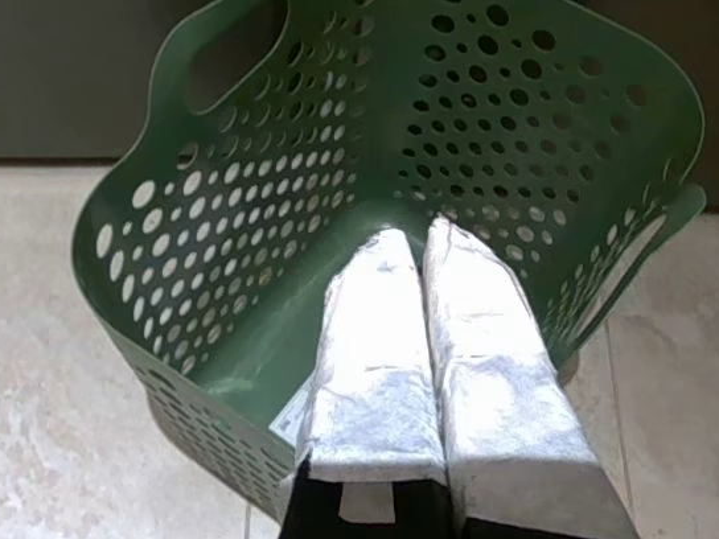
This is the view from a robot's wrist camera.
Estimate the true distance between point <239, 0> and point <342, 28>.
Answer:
141 millimetres
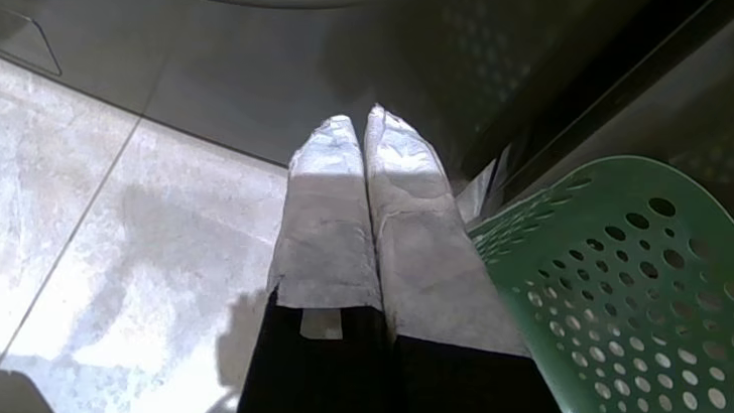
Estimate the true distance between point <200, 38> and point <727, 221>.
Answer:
418 millimetres
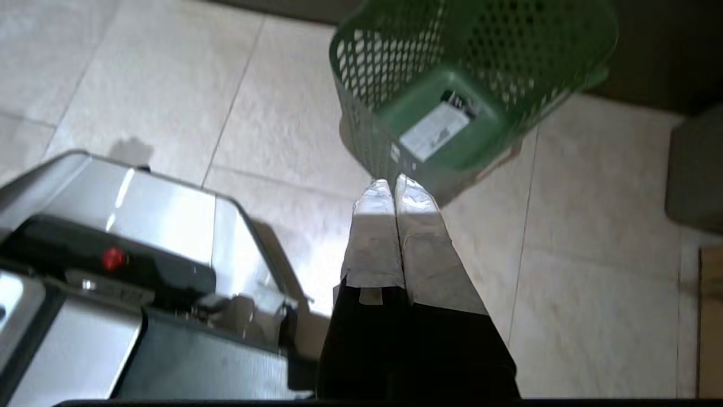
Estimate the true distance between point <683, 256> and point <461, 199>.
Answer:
489 millimetres
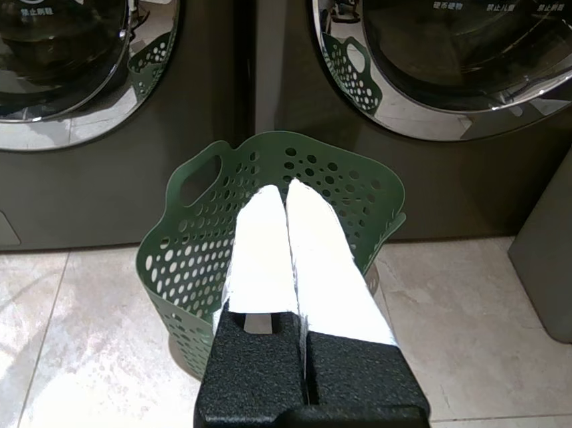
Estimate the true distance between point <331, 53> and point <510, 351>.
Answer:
642 millimetres
